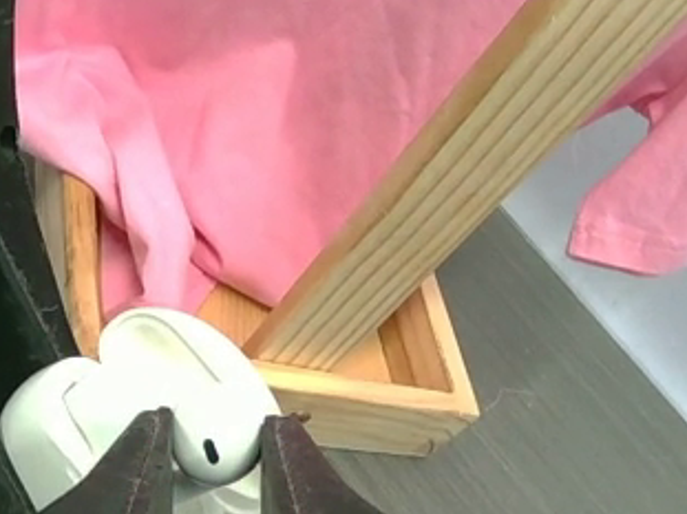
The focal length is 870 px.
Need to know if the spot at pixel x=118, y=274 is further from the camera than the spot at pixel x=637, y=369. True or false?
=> False
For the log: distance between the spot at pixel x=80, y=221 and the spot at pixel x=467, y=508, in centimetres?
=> 27.8
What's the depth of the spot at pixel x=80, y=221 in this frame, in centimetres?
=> 41.6
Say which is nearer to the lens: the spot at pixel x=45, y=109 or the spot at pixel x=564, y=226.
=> spot at pixel x=45, y=109
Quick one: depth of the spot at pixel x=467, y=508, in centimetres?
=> 51.3
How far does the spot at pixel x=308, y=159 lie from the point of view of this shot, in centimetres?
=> 48.5
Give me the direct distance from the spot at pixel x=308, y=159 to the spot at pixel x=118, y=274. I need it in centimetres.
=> 12.2
